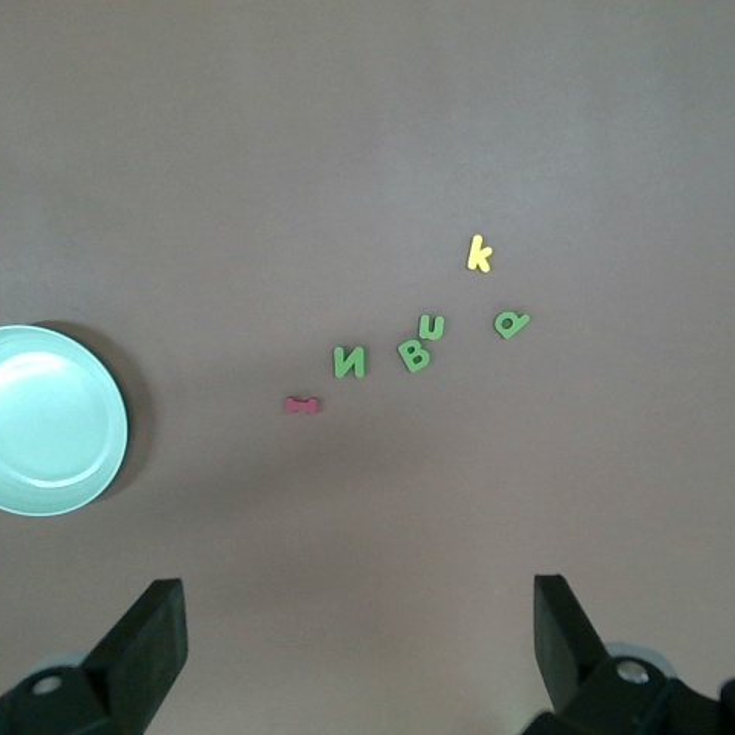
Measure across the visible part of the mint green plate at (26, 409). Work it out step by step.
True size ≈ 19.8 cm
Edge pixels: (29, 326), (29, 515)
Size in the image = 515 - 326 = 189 px
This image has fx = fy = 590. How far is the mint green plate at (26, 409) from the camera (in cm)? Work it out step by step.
Depth = focal length × true size / size in the image = 590 × 19.8 / 189 = 61.8 cm
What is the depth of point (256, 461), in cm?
62.6
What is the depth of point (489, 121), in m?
0.565
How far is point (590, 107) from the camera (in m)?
0.562
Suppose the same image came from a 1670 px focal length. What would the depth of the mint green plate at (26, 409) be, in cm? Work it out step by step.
Depth = focal length × true size / size in the image = 1670 × 19.8 / 189 = 175.0 cm
